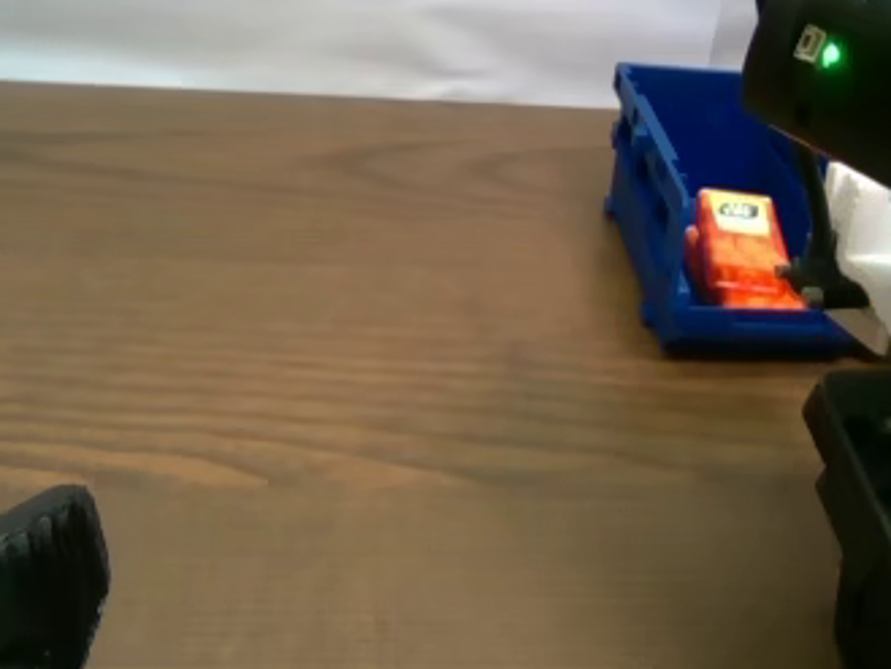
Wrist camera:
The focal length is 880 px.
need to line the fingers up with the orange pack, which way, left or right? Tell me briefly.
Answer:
Right for the orange pack.
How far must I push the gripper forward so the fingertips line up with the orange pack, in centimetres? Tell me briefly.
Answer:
28.4 centimeters from the fingertips.
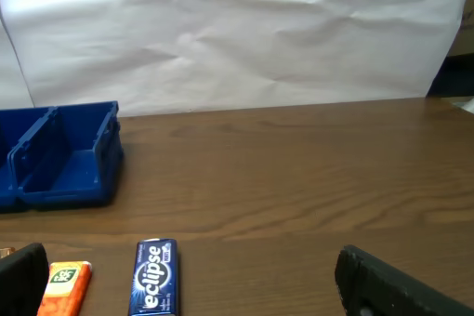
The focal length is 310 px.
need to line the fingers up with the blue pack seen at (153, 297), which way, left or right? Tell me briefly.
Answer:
Left for the blue pack seen at (153, 297).
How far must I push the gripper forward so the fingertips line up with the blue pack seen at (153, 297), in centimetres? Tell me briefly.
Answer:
8.7 centimeters from the fingertips.
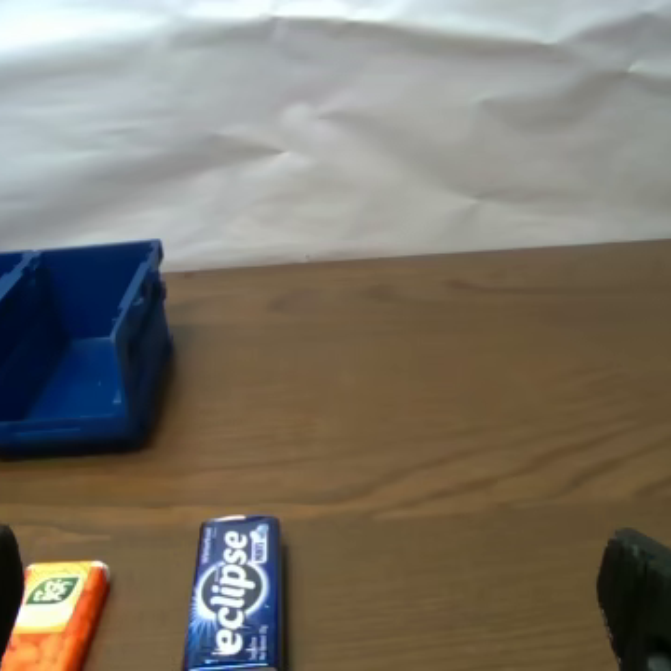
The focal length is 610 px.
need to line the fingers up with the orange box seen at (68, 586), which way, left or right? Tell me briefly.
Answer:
Left for the orange box seen at (68, 586).
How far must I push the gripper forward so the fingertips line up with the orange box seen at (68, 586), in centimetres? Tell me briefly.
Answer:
11.7 centimeters from the fingertips.
